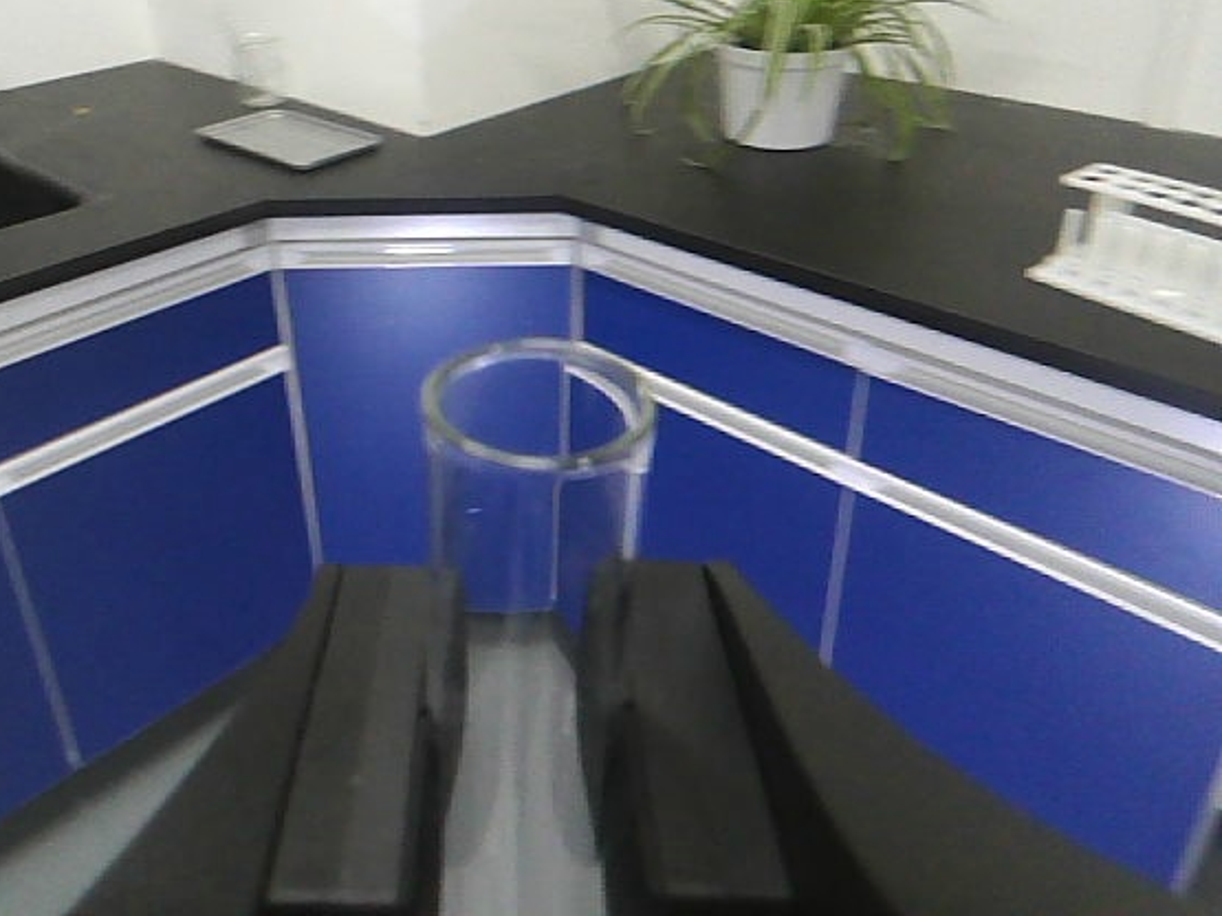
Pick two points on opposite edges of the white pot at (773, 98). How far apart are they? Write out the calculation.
Actual size: about 14.7 cm
Opposite edges: (723, 96), (840, 101)
Apparent size = sqrt((840 - 723)^2 + (101 - 96)^2) = 117 px
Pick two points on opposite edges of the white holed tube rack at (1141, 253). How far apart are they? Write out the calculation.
Actual size: about 12.4 cm
Opposite edges: (1123, 309), (1166, 179)
Apparent size = sqrt((1166 - 1123)^2 + (309 - 179)^2) = 137 px
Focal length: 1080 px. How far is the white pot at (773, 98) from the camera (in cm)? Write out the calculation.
Distance = focal length * actual size / apparent size = 1080 * 14.7 / 117 = 135.7 cm
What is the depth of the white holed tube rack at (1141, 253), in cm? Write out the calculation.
Distance = focal length * actual size / apparent size = 1080 * 12.4 / 137 = 97.8 cm
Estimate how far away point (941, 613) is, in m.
1.156
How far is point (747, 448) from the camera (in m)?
1.264
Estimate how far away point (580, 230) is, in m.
1.325
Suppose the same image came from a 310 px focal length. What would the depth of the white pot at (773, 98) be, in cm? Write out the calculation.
Distance = focal length * actual size / apparent size = 310 * 14.7 / 117 = 38.9 cm
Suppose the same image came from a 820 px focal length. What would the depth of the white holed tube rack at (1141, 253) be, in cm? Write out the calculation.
Distance = focal length * actual size / apparent size = 820 * 12.4 / 137 = 74.2 cm
